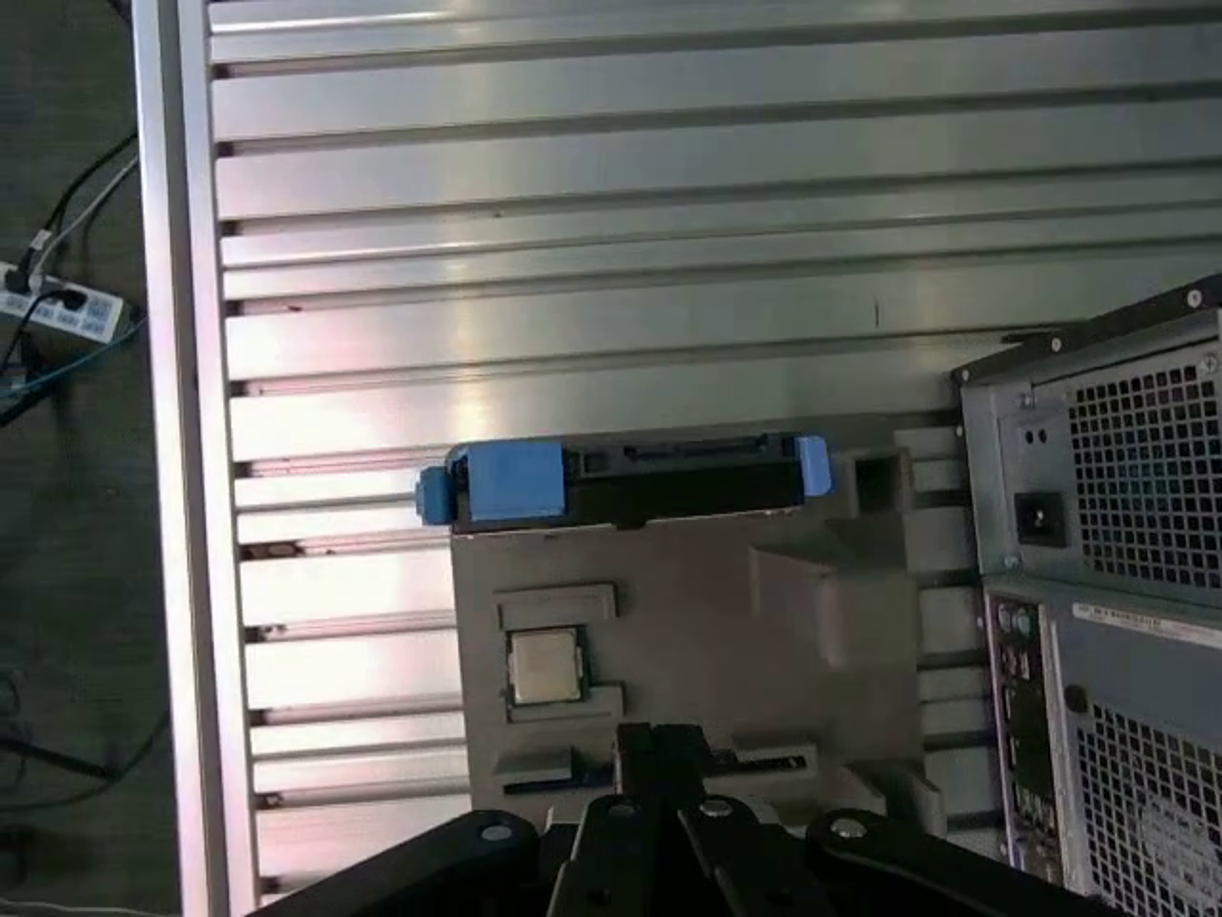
### What would you say the width of the processor chip is? (Unit: mm) Format: JSON
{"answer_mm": 34}

### Does the processor chip or the disk sit farther from the camera? Format: JSON
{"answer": "processor chip"}

### What is the distance between the processor chip located at (547, 665) and the grey fixture located at (707, 574), measured point to point? (Unit: mm) Format: JSON
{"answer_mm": 87}

